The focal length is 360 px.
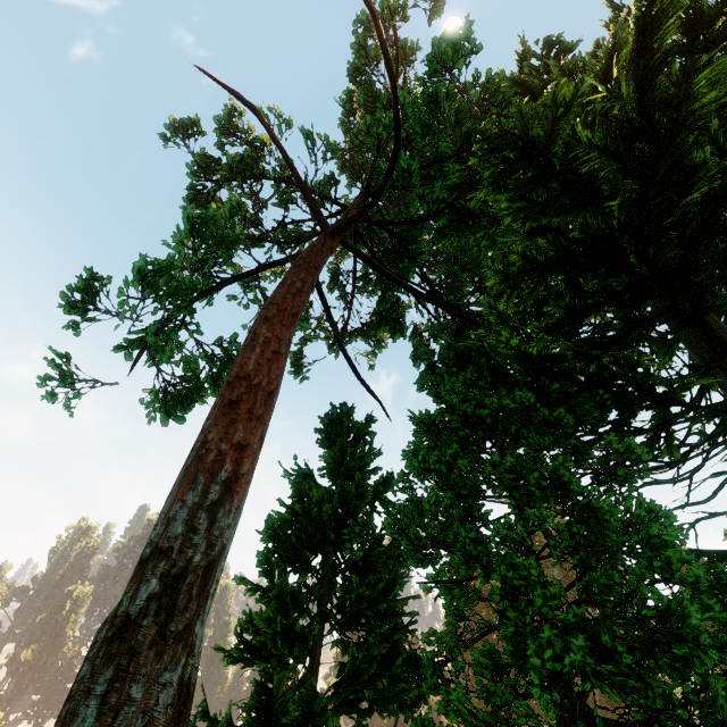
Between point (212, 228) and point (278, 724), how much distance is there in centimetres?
1406

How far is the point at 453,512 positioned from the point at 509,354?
584 centimetres

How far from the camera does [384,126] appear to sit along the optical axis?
20.0 m

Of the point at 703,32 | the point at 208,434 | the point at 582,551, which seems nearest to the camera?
the point at 208,434

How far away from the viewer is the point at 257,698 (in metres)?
7.31

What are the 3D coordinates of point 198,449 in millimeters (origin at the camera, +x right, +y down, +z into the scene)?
(-2781, 1443, 6117)

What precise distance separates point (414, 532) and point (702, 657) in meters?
6.45

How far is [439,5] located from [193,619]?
2808 cm

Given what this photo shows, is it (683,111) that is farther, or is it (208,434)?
(683,111)

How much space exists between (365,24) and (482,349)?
65.6 feet

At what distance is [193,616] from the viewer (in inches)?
170

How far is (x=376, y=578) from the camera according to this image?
1063cm

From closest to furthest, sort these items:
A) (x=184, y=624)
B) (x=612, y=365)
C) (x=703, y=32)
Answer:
(x=184, y=624)
(x=703, y=32)
(x=612, y=365)

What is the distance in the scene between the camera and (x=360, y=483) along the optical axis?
39.9 ft

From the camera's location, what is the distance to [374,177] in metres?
24.0

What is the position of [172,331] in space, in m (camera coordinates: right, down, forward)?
(-7.83, -1.32, 14.87)

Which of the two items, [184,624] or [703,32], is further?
[703,32]

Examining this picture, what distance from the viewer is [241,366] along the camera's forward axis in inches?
306

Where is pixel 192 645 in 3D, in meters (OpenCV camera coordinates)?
(-1.96, 3.23, 4.16)

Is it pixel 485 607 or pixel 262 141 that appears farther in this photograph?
pixel 485 607

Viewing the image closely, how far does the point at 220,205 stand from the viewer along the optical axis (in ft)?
74.1

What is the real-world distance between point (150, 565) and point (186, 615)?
2.49 feet

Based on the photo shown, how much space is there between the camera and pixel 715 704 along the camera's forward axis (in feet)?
17.6
